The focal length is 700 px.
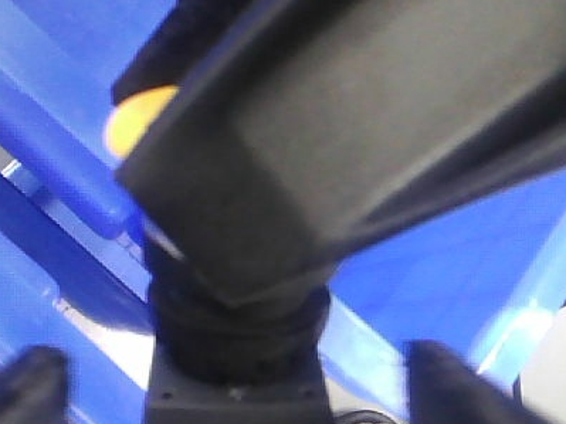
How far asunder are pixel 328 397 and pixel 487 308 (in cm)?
12.0

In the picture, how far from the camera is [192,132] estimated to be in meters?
0.09

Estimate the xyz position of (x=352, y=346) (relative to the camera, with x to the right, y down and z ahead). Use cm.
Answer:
(2.0, 3.9, 20.3)

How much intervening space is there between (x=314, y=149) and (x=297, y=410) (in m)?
0.04

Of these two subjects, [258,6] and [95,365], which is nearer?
[258,6]

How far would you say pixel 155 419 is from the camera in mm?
111

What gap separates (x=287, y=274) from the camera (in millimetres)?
97

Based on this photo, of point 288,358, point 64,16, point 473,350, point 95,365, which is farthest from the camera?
point 64,16

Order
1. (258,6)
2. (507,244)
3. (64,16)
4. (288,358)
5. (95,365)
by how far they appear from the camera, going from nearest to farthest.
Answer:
(258,6) < (288,358) < (95,365) < (507,244) < (64,16)

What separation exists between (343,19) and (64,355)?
0.07m

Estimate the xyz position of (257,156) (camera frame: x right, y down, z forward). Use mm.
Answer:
(-3, -7, 92)

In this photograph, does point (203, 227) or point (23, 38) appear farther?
point (23, 38)

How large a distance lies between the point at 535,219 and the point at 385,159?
163mm

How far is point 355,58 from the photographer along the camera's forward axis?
0.289ft

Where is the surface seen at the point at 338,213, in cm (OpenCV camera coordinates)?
(0.7, 0.0, 9.5)

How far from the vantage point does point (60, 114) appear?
18.6cm

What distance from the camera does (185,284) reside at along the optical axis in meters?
0.11

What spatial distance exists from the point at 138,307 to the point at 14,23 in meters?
0.17

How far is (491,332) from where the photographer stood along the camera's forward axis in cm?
20.7

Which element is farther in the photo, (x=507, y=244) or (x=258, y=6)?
(x=507, y=244)

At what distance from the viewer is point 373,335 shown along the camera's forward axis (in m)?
0.21

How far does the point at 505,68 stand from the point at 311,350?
0.05 metres

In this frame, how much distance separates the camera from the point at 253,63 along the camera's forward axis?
8.5cm
